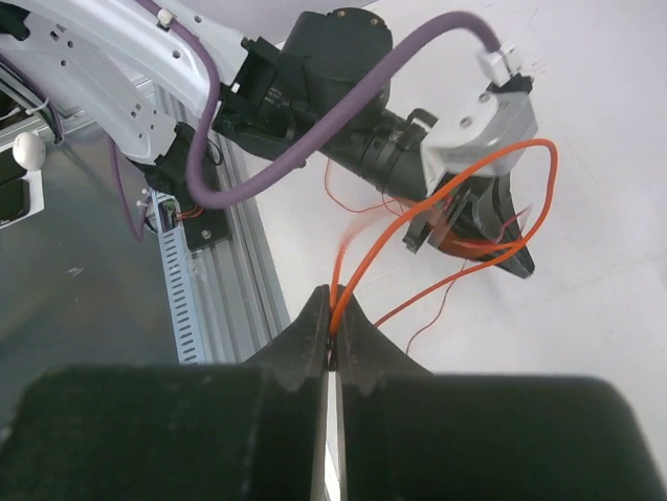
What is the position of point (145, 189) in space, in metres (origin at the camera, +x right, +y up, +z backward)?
(-0.318, 0.104, -0.690)

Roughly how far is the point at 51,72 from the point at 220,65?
0.626 feet

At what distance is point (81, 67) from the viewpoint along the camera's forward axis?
385mm

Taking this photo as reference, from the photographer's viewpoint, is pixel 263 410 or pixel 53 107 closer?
pixel 263 410

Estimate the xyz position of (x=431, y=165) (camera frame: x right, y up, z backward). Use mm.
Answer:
(65, 57, -269)

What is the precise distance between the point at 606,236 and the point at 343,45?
44.0cm

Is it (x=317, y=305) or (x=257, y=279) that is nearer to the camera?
(x=317, y=305)

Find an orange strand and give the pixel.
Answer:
(352, 285)

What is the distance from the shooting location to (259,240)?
24.17 inches

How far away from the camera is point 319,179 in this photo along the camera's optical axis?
0.63 metres

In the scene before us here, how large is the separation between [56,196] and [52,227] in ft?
0.21

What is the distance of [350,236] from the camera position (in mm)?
587

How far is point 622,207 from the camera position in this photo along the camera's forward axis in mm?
525

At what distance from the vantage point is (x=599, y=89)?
58.9 centimetres

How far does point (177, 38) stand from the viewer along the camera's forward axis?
0.30m

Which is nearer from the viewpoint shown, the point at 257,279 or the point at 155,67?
the point at 155,67

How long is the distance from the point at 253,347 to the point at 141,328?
0.18m

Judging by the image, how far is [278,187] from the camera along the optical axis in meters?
0.64
